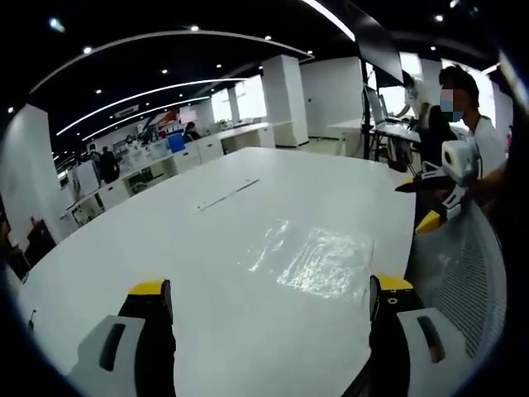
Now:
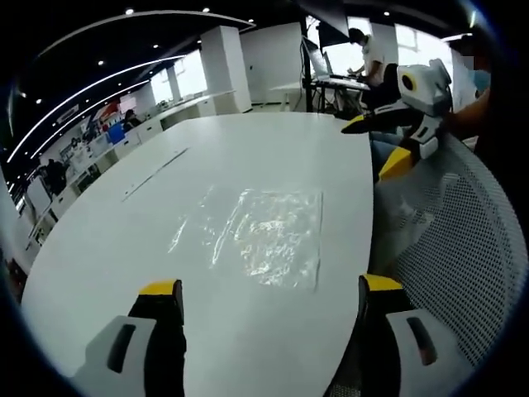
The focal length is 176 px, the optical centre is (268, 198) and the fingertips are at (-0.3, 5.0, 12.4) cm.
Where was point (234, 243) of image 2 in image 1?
[298, 267]
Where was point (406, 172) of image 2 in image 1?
[434, 230]
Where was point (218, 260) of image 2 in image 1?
[283, 280]
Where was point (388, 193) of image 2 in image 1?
[422, 246]
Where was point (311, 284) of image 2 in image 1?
[359, 303]
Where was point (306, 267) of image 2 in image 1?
[357, 290]
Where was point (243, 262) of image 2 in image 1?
[304, 283]
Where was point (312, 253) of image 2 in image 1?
[363, 281]
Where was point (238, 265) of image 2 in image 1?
[300, 285]
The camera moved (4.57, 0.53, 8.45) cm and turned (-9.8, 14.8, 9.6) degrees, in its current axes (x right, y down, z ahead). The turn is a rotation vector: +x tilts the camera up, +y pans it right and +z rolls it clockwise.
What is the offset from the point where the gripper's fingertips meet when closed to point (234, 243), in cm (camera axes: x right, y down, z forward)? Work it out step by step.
In image 1: (298, 267)
Lens distortion: too large to triangulate
Estimated depth ≈ 23.9 cm
Right of the camera ≈ -4.9 cm
Down from the camera ≈ 6.3 cm
Offset = (right, down, depth) - fingertips = (-4.9, 6.3, 23.9) - (-0.3, 5.0, 12.4) = (-4.6, 1.3, 11.5) cm
Between the fingers? no
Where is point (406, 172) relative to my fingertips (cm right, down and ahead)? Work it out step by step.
In image 1: (434, 230)
Lens distortion: too large to triangulate
Estimated depth ≈ 14.6 cm
Right of the camera ≈ 14.9 cm
Down from the camera ≈ -2.9 cm
Offset = (right, down, depth) - fingertips = (14.9, -2.9, 14.6) - (-0.3, 5.0, 12.4) = (15.2, -7.9, 2.2) cm
Between the fingers? no
